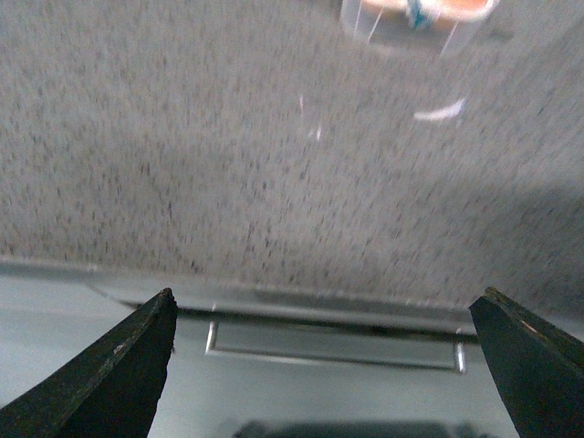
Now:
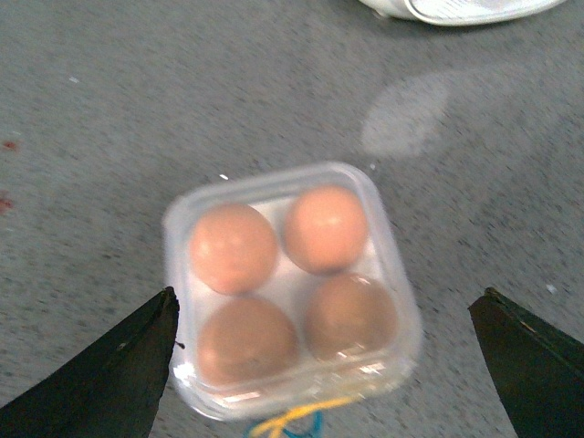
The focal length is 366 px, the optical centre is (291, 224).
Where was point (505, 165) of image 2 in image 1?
out of view
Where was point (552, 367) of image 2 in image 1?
on the gripper
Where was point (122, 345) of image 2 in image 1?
on the gripper
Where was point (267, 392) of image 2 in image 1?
out of view
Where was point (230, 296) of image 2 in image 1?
out of view
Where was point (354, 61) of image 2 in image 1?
out of view
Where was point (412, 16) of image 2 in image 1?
out of view
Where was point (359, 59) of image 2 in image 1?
out of view
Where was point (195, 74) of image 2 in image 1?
out of view
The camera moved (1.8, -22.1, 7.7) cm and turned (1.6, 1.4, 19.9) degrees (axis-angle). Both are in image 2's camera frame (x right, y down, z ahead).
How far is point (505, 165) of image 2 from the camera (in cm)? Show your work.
Match in image 1: out of view, so can't triangulate
Depth by eye ≈ 23.8 cm
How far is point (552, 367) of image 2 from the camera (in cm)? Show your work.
Match in image 1: it moves with the camera, so can't triangulate
Depth by eye ≈ 7.4 cm
